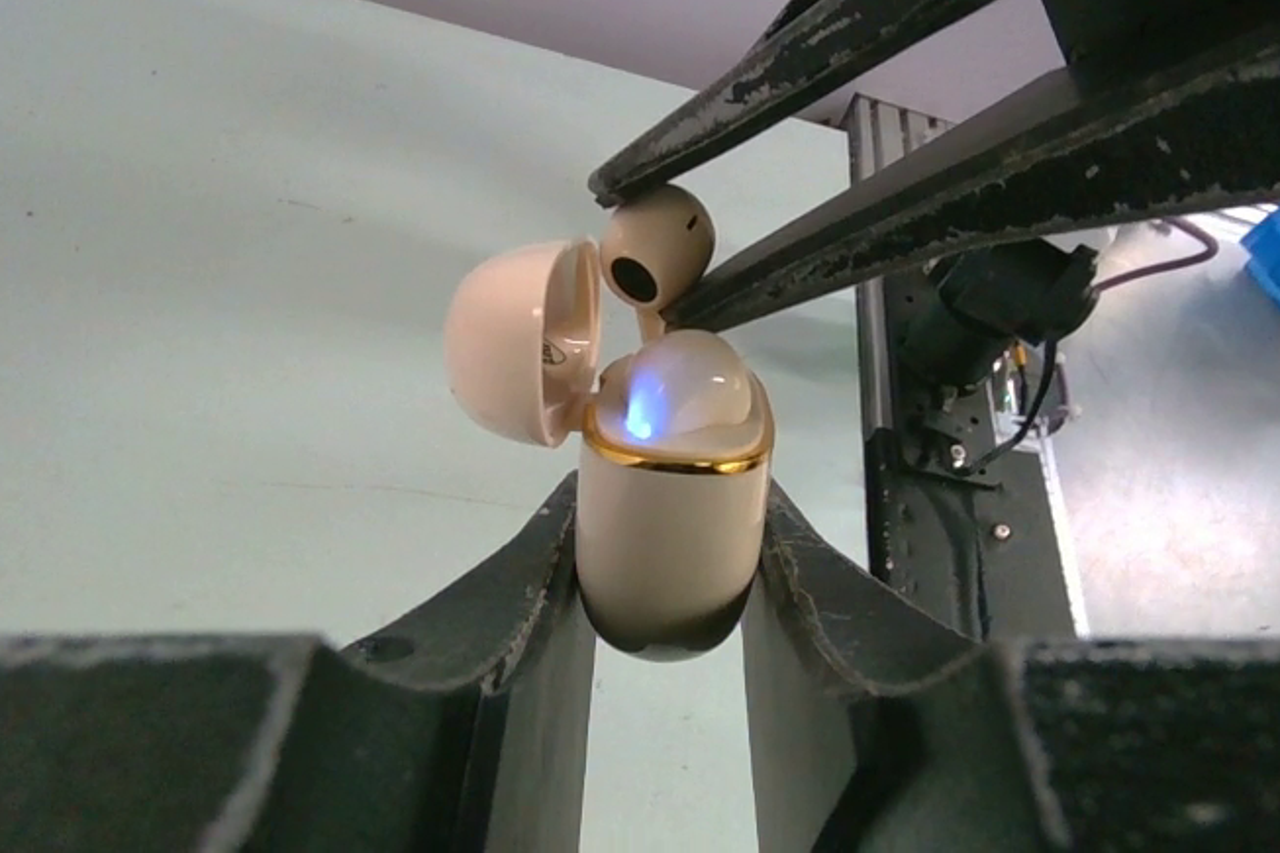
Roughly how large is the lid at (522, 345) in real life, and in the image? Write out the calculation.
Actual size ≈ 2.2 cm
Opposite edges: (522, 248), (522, 440)
Apparent size = 440 - 248 = 192 px
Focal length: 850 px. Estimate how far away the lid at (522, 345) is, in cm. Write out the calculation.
Depth = focal length · actual size / apparent size = 850 · 2.2 / 192 = 9.7 cm
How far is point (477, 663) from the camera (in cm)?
7.1
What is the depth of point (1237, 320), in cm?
72.5
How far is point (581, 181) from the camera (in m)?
0.63
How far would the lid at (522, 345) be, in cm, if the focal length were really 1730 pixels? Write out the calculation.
Depth = focal length · actual size / apparent size = 1730 · 2.2 / 192 = 19.8 cm
